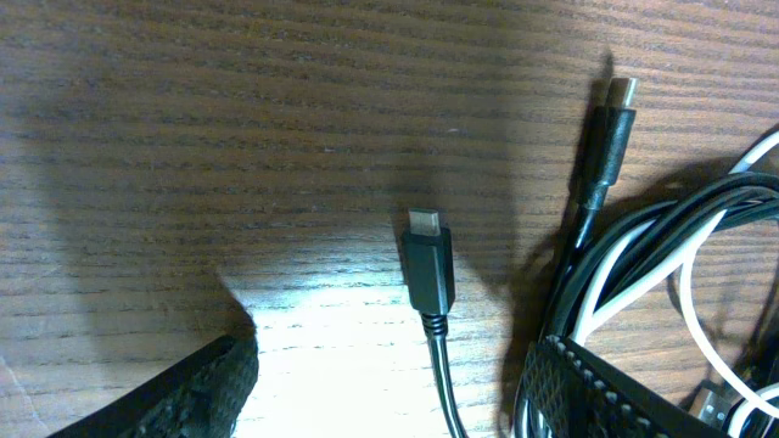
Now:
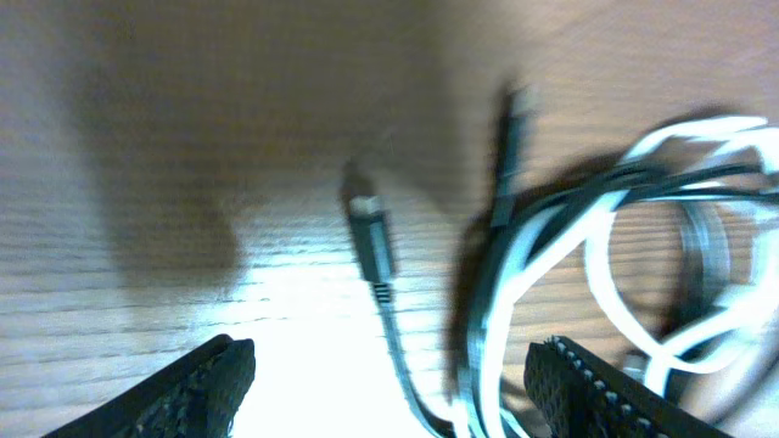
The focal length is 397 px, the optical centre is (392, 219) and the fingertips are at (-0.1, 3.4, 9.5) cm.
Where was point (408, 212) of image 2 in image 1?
[470, 225]
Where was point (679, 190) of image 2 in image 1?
out of view
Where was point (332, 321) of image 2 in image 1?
[372, 352]
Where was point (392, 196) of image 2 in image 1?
[452, 206]
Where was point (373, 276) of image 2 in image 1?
[426, 305]
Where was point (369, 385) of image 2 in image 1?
[408, 419]
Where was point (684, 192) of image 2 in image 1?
out of view
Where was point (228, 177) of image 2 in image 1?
[255, 179]
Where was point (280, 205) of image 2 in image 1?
[318, 215]
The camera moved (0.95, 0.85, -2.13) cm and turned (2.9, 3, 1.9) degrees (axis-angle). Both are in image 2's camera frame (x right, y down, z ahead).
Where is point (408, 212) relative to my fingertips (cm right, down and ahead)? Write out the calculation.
In image 1: (470, 225)
Lens distortion: small
With the camera's turn undone = (470, 225) rotated by (-2.9, -3, -1.9) degrees = (449, 243)
Parallax in x = 449 − 408 = 41 px
Pixels from centre = 449 − 392 = 57 px
Depth = (focal length × move right − pixels from centre × move ahead) ÷ parallax = (397 × 0.95 − 57 × (-2.13)) ÷ 41 = (377.15 − (-121.41)) ÷ 41 = 498.56 ÷ 41 = 12.2 cm
Right of the camera = (x − centre x) × depth ÷ focal length = (408 − 392) × 12.2 ÷ 397 = 0.5 cm
Down from the camera = (y − centre y) × depth ÷ focal length = (212 − 219) × 12.2 ÷ 397 = -0.2 cm
Offset = (right, down, depth) − fingertips = (0.5, -0.2, 12.2) − (-0.1, 3.4, 9.5) = (0.6, -3.6, 2.7) cm
Would the fingertips close on that exact spot? no
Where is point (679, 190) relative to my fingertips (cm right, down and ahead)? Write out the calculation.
In image 1: out of view, so can't triangulate
Depth ≈ 13.8 cm
Right of the camera = (x − centre x) × depth ÷ focal length = (679 − 392) × 13.8 ÷ 397 = 10.0 cm
Down from the camera = (y − centre y) × depth ÷ focal length = (190 − 219) × 13.8 ÷ 397 = -1.0 cm
Offset = (right, down, depth) − fingertips = (10.0, -1.0, 13.8) − (-0.1, 3.4, 9.5) = (10.1, -4.4, 4.3) cm
Would the fingertips close on that exact spot? no
